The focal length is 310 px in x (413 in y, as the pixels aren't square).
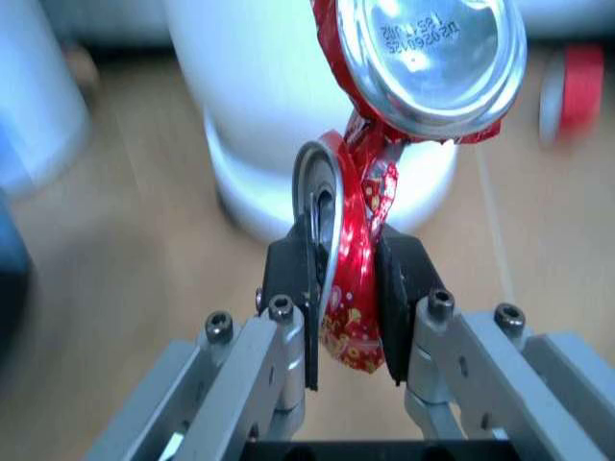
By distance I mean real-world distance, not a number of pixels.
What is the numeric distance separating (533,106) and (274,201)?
534 millimetres

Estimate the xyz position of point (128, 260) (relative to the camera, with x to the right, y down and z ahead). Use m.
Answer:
(-0.273, 0.032, 0.473)

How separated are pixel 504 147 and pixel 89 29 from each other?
108.6cm

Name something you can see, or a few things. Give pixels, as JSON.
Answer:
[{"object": "crushed red-silver can", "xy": [384, 126]}]

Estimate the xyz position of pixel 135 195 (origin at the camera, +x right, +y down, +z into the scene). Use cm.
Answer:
(-31.4, -5.2, 56.7)

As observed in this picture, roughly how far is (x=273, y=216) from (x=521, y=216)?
1.141ft

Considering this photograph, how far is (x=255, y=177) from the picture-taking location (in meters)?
0.372

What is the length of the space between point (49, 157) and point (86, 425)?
1.664 ft

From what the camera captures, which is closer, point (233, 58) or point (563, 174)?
point (233, 58)

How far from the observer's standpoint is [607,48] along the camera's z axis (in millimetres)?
642

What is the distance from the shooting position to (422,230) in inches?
17.22

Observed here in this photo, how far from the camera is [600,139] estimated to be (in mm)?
503

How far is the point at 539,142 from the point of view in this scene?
51.6 cm

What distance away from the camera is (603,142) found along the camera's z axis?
0.499 metres

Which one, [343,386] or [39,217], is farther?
[39,217]

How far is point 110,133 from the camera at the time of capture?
27.58 inches

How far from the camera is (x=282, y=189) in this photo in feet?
1.194

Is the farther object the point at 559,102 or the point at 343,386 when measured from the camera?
the point at 559,102
